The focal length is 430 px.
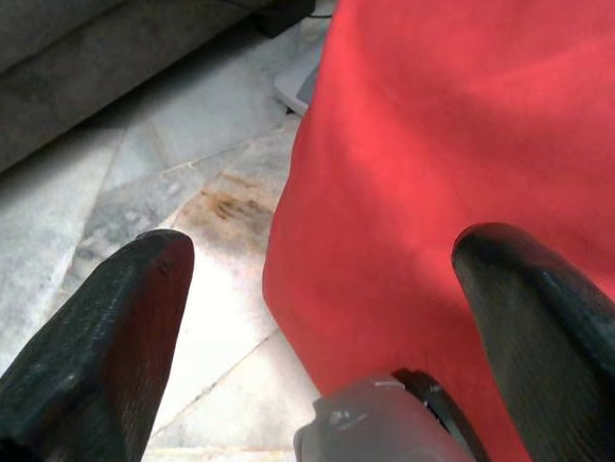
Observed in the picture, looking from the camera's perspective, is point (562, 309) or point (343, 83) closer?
point (562, 309)

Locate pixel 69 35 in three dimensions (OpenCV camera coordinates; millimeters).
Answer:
(-305, -250, 534)

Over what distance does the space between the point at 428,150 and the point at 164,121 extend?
1.940 feet

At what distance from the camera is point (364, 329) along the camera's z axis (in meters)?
0.312

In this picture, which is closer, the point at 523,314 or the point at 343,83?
the point at 523,314

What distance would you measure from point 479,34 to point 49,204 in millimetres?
678

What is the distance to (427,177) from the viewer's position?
0.252m

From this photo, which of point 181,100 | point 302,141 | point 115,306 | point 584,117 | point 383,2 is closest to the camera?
point 115,306

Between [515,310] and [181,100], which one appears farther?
[181,100]

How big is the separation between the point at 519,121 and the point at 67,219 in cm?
65.1

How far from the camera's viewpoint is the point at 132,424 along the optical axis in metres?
0.066

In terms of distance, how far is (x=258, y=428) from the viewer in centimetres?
47.4

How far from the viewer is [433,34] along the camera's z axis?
23.2cm

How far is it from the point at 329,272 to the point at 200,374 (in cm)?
26.8

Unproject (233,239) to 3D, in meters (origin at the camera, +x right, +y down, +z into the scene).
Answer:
(-0.101, 0.011, 0.587)

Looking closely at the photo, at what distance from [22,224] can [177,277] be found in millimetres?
705

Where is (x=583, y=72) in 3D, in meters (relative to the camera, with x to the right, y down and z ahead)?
(0.119, -0.068, 0.185)

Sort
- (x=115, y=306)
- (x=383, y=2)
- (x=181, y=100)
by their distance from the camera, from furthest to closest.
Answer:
(x=181, y=100), (x=383, y=2), (x=115, y=306)

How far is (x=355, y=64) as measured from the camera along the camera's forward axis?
0.273 metres

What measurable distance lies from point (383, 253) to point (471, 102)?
0.332ft

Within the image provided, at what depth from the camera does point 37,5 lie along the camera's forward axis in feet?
1.545

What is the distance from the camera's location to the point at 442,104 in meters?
0.235

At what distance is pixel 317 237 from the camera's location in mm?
327
